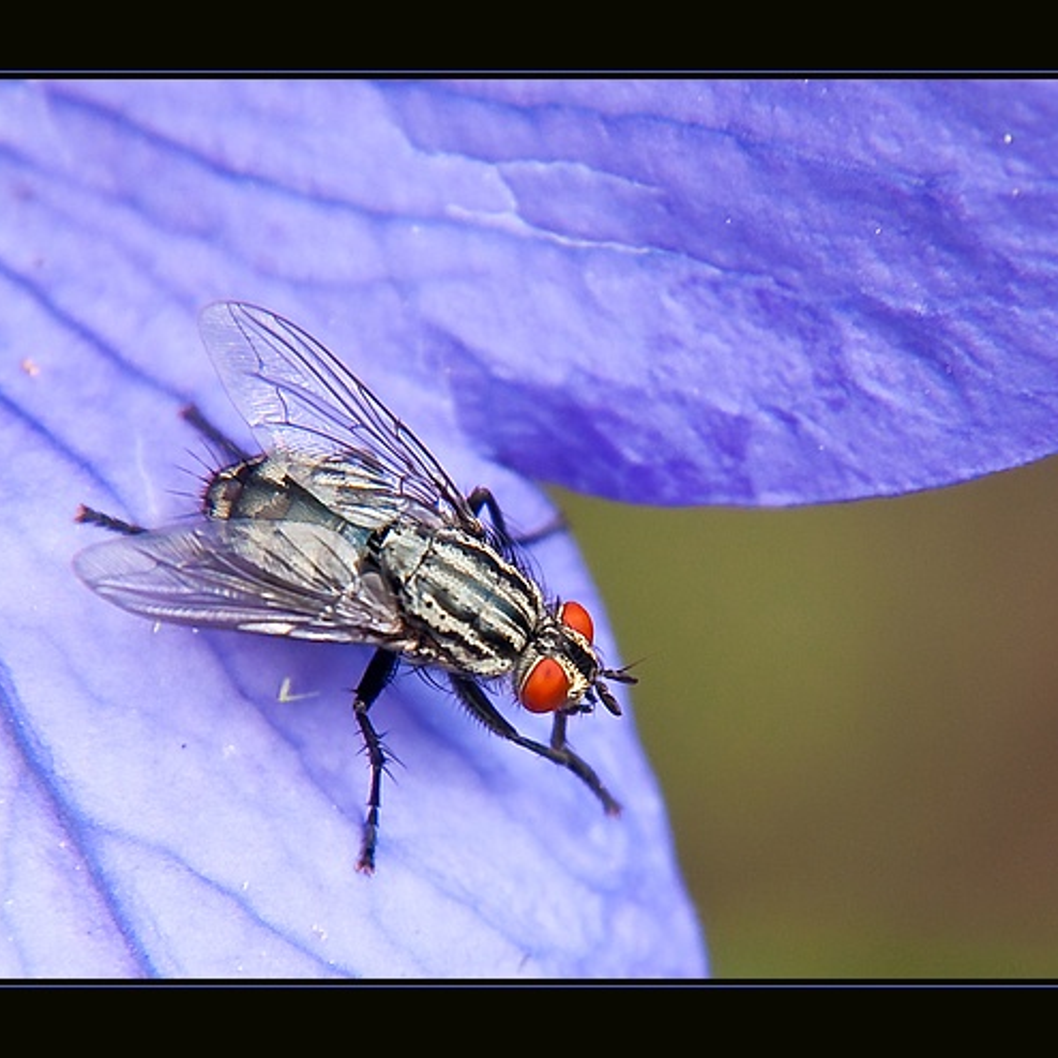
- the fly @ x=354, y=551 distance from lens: 2.6 in
